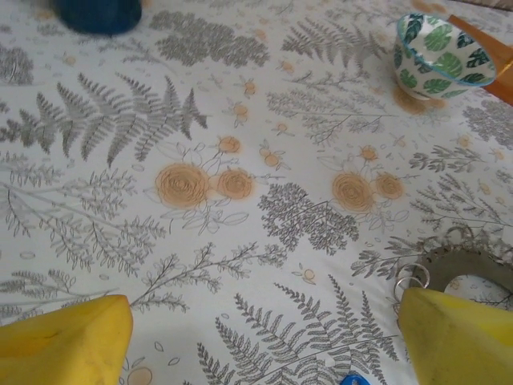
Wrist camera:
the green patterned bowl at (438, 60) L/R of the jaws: Right
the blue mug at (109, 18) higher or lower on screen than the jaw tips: Higher
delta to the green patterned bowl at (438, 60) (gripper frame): Right: 9in, up: 2in, forward: 14in
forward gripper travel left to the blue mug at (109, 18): 10in
